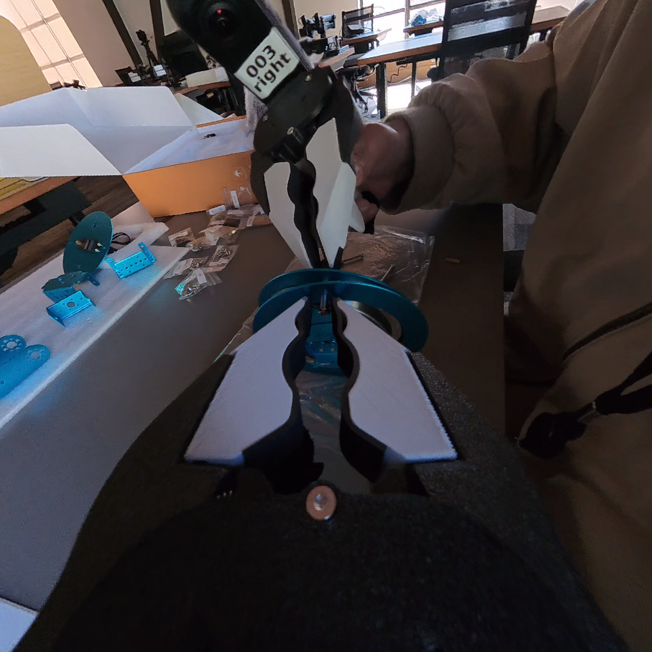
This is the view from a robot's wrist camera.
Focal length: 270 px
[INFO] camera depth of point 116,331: 34 cm.
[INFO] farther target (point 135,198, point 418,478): Point 135,198.
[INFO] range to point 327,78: 18 cm.
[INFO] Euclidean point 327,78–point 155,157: 57 cm.
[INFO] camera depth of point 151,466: 6 cm.
